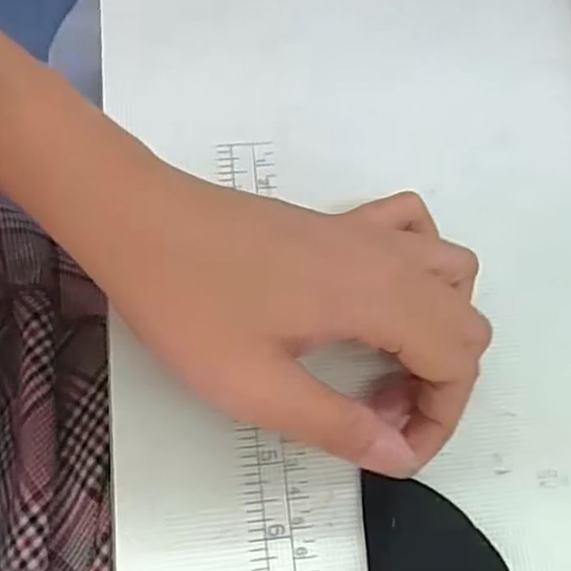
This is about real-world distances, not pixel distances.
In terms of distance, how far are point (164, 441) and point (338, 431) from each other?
6.8 cm

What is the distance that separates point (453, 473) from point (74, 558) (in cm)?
17.3

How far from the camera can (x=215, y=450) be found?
0.766ft

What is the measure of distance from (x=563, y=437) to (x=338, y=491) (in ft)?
0.285

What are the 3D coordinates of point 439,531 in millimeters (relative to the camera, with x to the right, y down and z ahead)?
(51, 83, 220)

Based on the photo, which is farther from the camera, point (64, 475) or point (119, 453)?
point (64, 475)

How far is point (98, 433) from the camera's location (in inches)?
11.98

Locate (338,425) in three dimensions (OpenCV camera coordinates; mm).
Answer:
(16, 43, 199)

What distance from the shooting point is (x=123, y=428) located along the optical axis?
230 mm

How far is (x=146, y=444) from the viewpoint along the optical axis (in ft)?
0.757

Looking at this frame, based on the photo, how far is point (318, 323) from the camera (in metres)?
0.186

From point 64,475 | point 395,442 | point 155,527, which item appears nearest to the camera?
point 395,442

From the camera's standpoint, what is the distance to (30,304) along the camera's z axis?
309 millimetres

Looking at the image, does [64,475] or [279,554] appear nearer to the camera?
[279,554]

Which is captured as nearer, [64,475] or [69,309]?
[64,475]

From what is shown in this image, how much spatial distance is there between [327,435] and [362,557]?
0.059 m

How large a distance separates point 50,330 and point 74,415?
0.139 ft

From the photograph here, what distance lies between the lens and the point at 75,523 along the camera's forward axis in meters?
0.294

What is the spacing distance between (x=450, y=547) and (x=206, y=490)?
0.085 meters

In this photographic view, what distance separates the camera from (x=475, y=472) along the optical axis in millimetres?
240

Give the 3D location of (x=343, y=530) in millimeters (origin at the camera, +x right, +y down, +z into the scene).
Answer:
(20, 87, 231)

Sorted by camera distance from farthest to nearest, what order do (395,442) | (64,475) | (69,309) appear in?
(69,309)
(64,475)
(395,442)

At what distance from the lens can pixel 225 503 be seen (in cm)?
23.0
